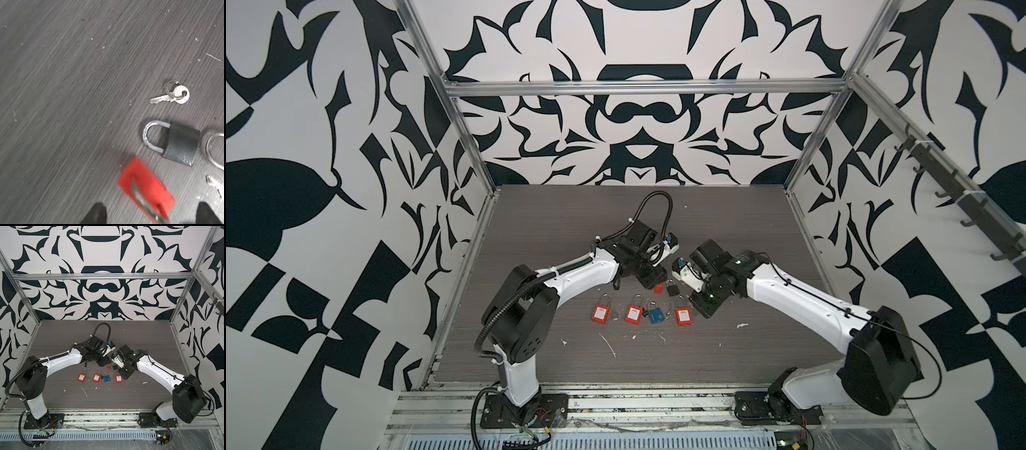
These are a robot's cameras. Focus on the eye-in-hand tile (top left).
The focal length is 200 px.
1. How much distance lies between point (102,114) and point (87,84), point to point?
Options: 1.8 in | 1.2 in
1.2 in
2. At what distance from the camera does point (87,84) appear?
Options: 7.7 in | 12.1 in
7.7 in
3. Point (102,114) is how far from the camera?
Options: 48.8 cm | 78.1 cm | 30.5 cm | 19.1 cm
19.1 cm
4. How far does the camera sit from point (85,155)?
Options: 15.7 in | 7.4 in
7.4 in
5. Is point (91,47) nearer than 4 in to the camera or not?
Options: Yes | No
No
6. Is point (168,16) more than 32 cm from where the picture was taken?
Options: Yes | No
No
